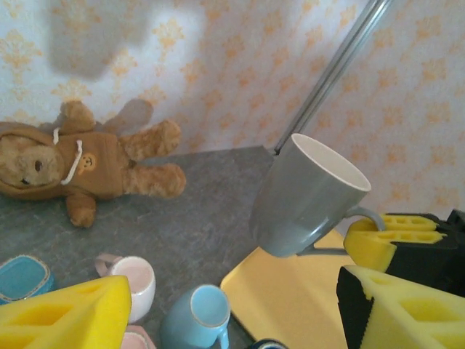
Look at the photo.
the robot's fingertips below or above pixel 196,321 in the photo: above
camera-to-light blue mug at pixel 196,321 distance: 13.7 in
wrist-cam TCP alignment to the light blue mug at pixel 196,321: left: 1.7 in / down: 9.5 in
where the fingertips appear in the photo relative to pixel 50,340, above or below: above
